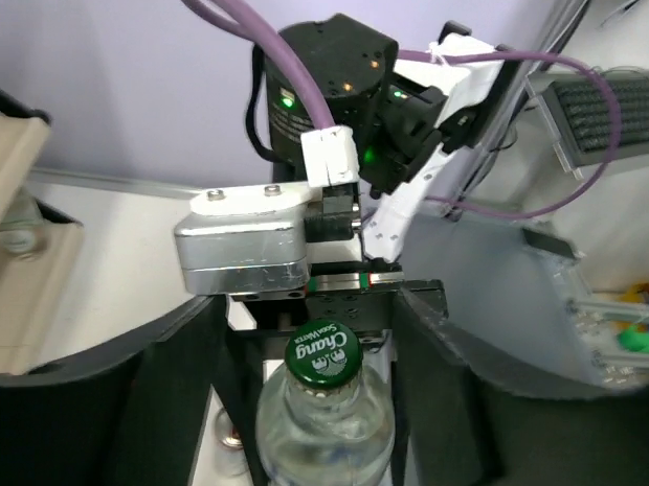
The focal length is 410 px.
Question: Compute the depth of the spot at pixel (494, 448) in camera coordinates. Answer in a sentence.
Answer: I'd estimate 72 millimetres.

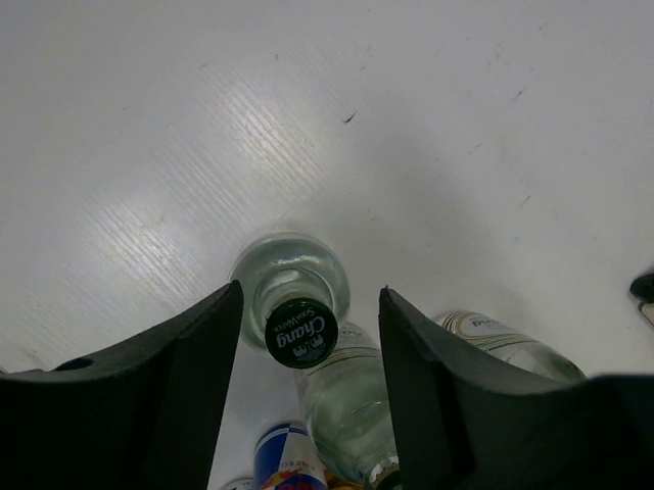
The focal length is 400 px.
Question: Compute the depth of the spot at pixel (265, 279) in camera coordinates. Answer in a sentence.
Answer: I'd estimate 180 millimetres.

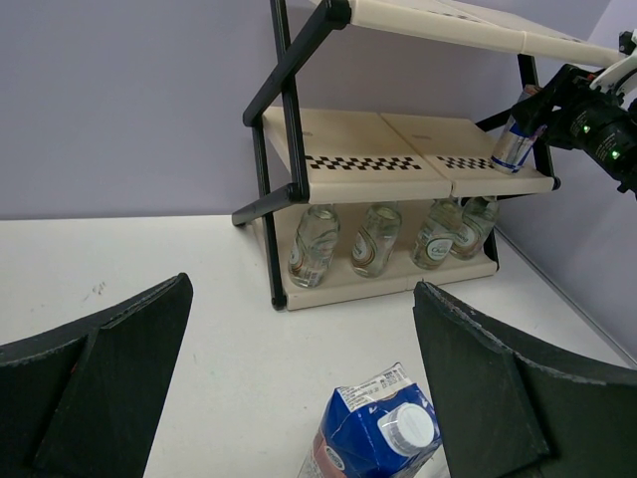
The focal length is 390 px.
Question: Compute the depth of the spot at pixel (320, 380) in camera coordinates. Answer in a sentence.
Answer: I'd estimate 539 millimetres.

